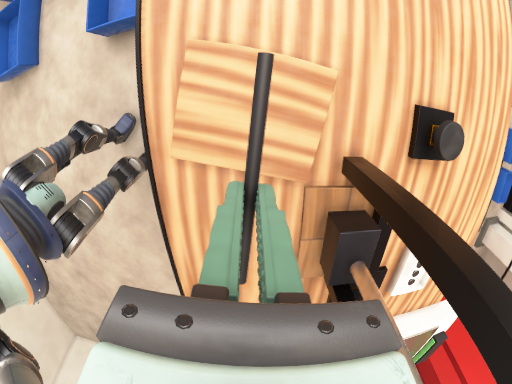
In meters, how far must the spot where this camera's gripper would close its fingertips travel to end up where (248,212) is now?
0.01

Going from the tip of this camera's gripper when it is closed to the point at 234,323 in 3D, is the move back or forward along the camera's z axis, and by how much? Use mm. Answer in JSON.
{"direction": "back", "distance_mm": 116}

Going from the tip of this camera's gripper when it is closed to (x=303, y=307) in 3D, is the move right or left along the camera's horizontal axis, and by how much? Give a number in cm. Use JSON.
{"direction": "right", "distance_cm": 1.8}

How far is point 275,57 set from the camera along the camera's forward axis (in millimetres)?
391

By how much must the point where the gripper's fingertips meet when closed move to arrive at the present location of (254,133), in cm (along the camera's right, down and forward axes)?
(0.3, -3.7, -2.8)

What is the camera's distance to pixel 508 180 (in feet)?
4.11

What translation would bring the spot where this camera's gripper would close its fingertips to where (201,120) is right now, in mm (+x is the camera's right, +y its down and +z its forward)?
(-104, -142, 272)

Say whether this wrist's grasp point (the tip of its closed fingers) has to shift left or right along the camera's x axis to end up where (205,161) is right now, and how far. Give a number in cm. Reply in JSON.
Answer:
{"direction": "left", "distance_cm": 10.1}

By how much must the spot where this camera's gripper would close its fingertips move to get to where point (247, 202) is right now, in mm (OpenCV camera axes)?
(-1, 7, -8)

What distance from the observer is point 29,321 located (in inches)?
63.63

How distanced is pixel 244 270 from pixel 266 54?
16.1 cm

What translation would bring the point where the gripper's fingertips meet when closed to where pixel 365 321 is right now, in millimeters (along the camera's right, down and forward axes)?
(35, 36, -114)

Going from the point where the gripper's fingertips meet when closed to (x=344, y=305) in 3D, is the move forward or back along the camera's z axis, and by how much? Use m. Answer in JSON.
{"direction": "back", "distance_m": 0.108}

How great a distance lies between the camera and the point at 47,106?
3.635 feet

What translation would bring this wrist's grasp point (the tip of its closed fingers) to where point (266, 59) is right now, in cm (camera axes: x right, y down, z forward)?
(1.0, -7.8, -4.7)

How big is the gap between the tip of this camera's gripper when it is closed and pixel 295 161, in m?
0.33

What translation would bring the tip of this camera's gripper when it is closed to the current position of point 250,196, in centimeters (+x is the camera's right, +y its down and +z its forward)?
(0.1, 0.2, -1.0)

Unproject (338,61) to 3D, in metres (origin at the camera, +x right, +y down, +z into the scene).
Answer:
(0.166, -0.263, 0.401)
